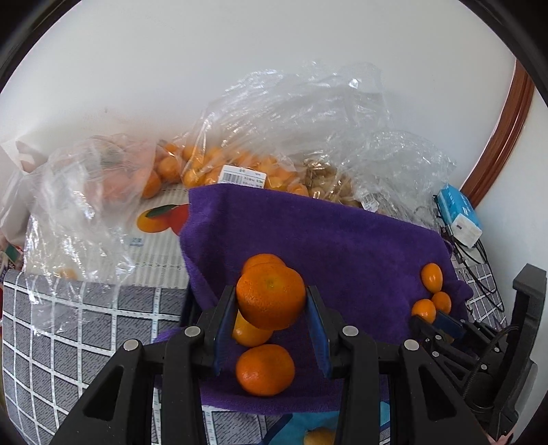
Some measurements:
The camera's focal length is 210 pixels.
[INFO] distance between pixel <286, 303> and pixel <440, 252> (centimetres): 28.3
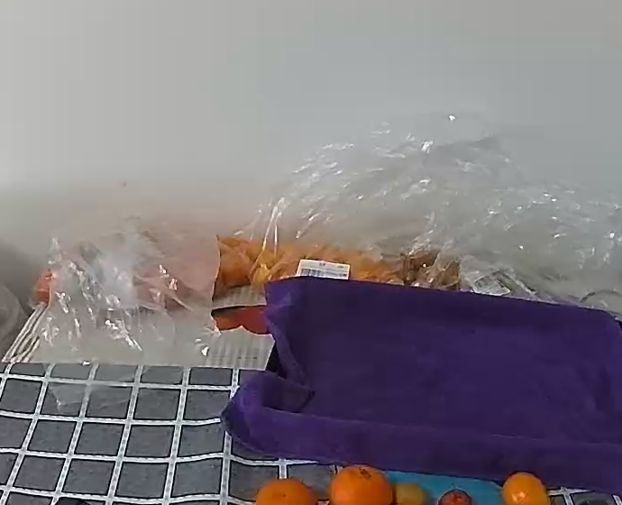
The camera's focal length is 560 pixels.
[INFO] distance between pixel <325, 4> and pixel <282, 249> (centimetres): 28.2
